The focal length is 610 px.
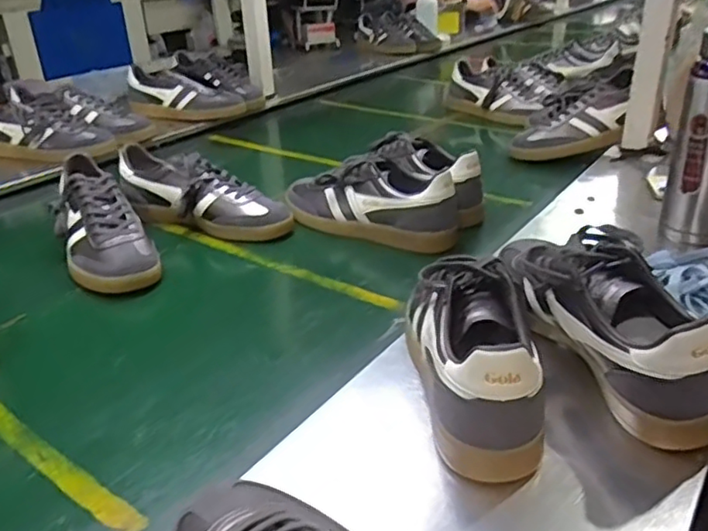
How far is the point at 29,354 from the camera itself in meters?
0.642

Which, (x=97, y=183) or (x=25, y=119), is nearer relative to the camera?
(x=97, y=183)

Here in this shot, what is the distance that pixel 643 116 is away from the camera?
3.294 feet

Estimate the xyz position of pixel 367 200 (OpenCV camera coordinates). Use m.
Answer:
(0.018, -0.087, 0.817)

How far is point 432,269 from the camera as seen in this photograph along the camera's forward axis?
508 millimetres

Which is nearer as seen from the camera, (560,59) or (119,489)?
(119,489)

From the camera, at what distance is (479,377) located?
0.387 m

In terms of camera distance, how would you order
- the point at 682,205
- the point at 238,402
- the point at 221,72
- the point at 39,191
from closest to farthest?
the point at 238,402 < the point at 682,205 < the point at 39,191 < the point at 221,72

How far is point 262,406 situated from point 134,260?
0.946 feet

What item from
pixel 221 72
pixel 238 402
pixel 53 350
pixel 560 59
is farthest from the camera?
pixel 560 59

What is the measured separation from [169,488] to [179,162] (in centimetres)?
51.5

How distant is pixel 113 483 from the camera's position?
467mm

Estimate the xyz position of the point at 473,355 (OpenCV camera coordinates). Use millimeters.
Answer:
(76, 58, 388)

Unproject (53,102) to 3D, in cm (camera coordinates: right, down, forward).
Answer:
(-56.4, -30.6, 114.4)

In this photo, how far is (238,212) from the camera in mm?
852

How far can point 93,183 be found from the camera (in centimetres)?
79.1

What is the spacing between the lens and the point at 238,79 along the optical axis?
4.718 feet

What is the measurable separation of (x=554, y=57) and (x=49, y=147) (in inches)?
50.24

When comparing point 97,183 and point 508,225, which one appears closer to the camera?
point 97,183

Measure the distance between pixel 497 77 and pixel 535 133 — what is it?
1.097 ft

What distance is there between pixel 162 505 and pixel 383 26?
6.416 feet

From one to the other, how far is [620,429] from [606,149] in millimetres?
732

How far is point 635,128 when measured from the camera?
1.029 m
